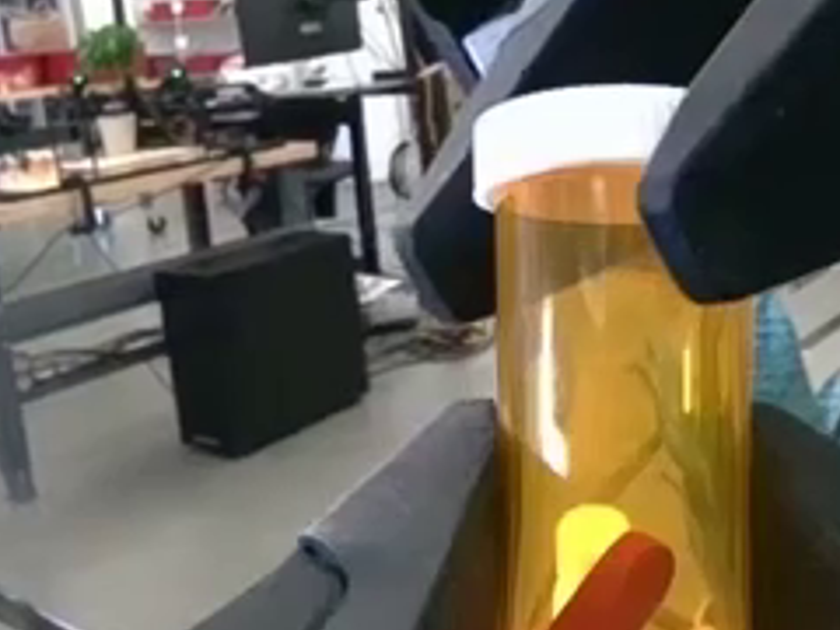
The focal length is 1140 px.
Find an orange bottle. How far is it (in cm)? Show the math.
Location: (621, 537)
Edges: (512, 518), (747, 518)
Size in the image = 747 - 512 = 235 px
True size ≈ 1.9 cm
Depth = focal length × true size / size in the image = 1140 × 1.9 / 235 = 9.2 cm
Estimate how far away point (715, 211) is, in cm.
9.3
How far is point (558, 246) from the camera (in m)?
0.095
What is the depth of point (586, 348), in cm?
9.2
